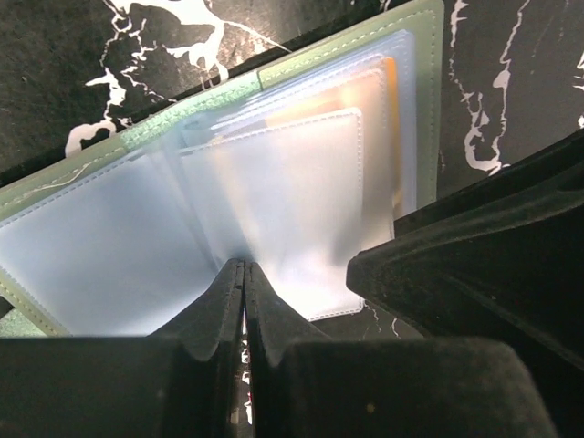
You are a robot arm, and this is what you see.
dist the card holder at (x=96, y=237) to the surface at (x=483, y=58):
14.7 cm
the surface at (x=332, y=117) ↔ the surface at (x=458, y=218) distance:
5.0 cm
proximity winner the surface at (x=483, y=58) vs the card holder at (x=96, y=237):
The card holder at (x=96, y=237)
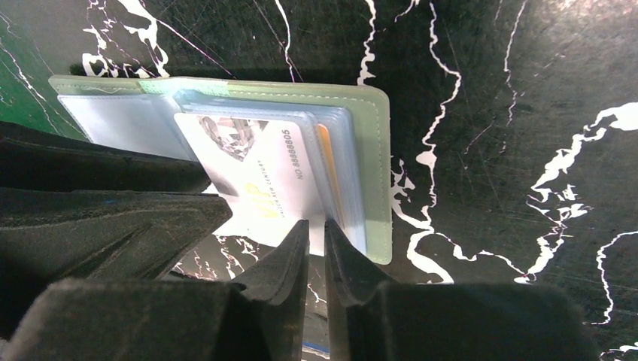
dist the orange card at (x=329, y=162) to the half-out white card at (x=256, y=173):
3.4 cm
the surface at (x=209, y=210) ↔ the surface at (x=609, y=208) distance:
14.7 cm
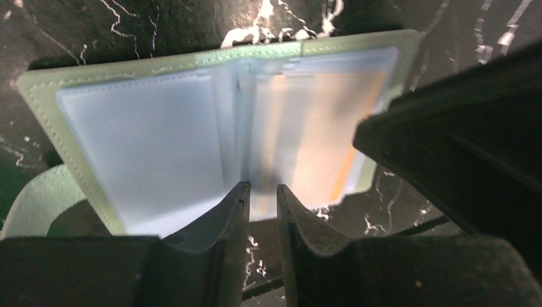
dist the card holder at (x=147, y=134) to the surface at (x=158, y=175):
2.2 cm
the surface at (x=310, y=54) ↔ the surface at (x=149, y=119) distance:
7.1 cm
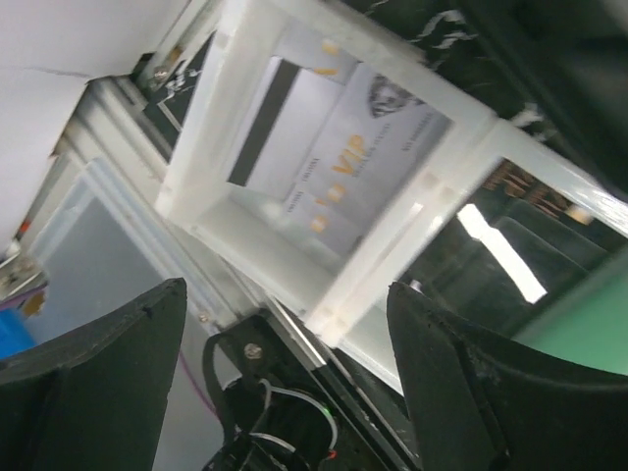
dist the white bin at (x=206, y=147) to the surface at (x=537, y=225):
18.1 cm
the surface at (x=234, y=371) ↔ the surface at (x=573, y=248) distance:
29.2 cm
